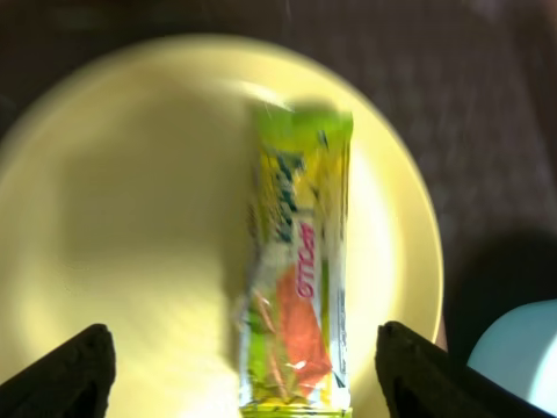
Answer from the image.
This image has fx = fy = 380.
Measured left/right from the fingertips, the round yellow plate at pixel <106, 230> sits 5.7 cm to the left.
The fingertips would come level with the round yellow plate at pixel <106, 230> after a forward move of 6.9 cm.
